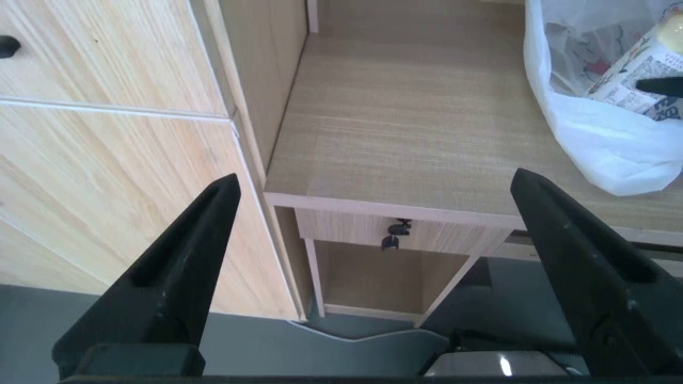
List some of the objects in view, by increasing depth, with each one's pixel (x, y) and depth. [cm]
wooden cabinet: [141, 54]; 27.0 cm
white plastic bag: [621, 152]; 38.9 cm
wooden cabinet: [83, 194]; 46.6 cm
wooden cabinet: [407, 128]; 47.1 cm

